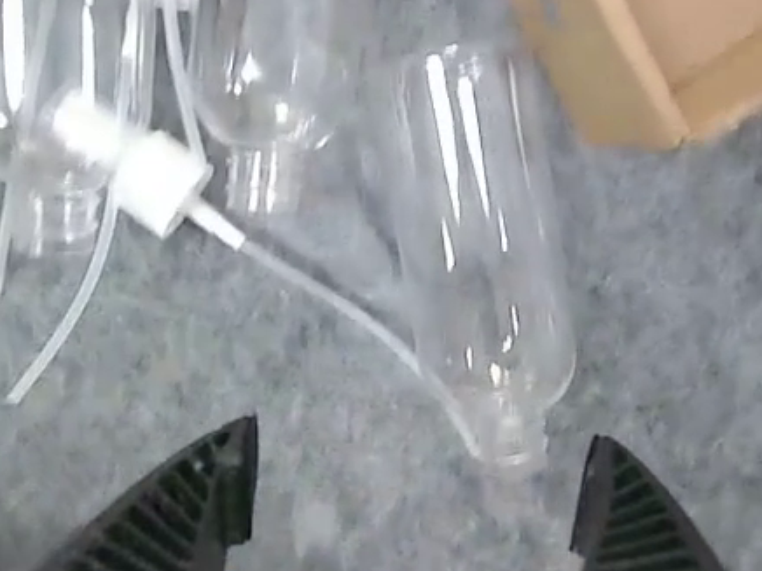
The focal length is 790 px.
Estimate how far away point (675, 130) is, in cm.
17.6
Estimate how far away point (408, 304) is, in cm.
23.5
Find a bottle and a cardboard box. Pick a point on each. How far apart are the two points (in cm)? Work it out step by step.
Bottle: at (460, 121), depth ≈ 22.6 cm
Cardboard box: at (673, 16), depth ≈ 22.4 cm
Offset in the image plane ≈ 6.6 cm
Depth offset = 22.6 − 22.4 = 0.2 cm
Straight-line distance = √(offset in the image plane² + depth offset²) = √(6.6² + 0.2²) = 6.6 cm
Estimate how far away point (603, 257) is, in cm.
23.6
